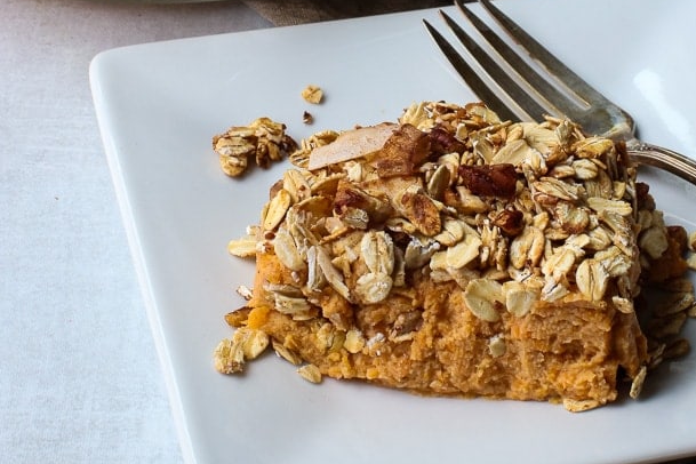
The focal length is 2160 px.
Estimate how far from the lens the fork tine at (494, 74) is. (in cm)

50.2cm

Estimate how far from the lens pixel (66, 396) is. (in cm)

47.0cm

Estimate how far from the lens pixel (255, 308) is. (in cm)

44.8cm

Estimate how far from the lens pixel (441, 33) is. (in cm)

52.0cm

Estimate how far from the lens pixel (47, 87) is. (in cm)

53.5cm

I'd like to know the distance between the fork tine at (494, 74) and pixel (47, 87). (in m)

0.114m

